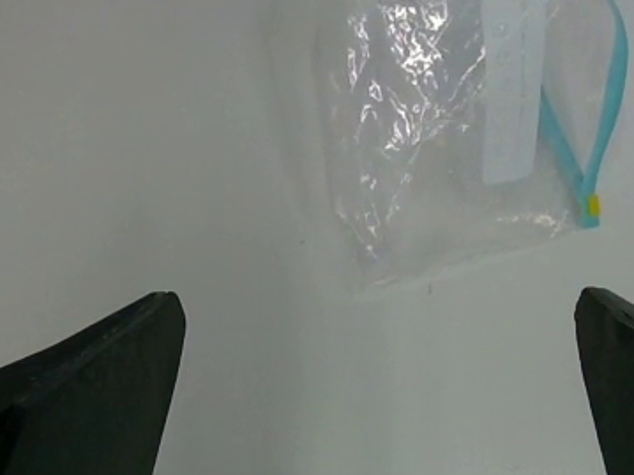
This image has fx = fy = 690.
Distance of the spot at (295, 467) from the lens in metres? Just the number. 0.393
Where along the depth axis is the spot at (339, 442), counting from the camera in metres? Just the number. 0.399
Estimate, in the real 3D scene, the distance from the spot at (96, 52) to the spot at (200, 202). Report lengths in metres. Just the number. 0.136
